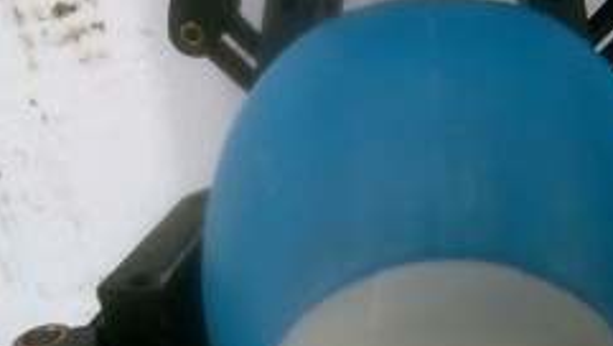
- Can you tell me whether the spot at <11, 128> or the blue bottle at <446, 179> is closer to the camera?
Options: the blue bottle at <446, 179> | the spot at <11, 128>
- the blue bottle at <446, 179>
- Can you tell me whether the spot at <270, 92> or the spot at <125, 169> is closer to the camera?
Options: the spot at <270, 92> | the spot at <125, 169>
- the spot at <270, 92>
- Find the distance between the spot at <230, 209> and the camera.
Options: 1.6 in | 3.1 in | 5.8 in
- 3.1 in
